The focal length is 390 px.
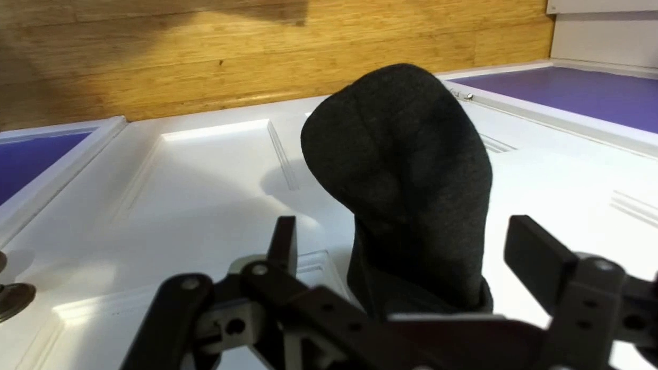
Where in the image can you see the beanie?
(404, 170)

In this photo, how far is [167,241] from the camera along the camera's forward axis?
1.667 ft

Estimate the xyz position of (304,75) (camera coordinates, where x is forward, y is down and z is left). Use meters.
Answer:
(1.306, -0.369, 0.081)

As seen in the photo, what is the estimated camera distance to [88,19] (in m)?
1.108

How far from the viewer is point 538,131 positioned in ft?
2.453

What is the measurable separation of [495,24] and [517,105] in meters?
0.683

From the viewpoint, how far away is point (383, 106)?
0.862 ft

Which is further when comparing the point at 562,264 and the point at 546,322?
the point at 546,322

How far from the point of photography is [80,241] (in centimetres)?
52.4

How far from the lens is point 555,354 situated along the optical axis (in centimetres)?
7.3

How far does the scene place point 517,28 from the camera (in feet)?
4.646

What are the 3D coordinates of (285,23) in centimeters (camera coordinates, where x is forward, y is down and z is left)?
(123.1, -51.0, 13.8)

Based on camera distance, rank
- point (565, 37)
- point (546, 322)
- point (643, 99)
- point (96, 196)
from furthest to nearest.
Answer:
point (565, 37)
point (643, 99)
point (96, 196)
point (546, 322)

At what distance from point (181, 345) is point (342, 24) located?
1313 millimetres

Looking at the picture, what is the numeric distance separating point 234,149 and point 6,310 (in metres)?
0.574

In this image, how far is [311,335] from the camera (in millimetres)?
87

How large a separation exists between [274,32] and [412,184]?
111.9 centimetres

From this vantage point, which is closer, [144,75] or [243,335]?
[243,335]
